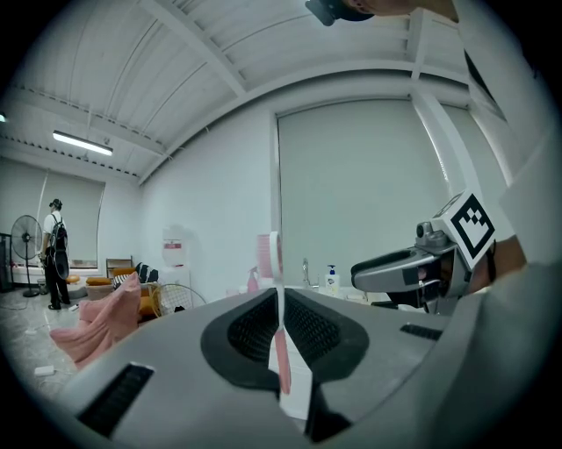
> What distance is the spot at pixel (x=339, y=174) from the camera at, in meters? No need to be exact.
1.02 m.
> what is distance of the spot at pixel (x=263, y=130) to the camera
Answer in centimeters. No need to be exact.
Looks like 117 cm.
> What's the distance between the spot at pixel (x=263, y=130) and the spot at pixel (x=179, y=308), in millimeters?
About 1956 mm apart.
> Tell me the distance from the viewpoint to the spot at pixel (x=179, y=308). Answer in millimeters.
It's about 969 mm away.
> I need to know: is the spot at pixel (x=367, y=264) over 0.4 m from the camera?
No
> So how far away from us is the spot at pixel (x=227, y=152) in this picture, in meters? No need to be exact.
The camera is 1.32 m from the spot at pixel (x=227, y=152).
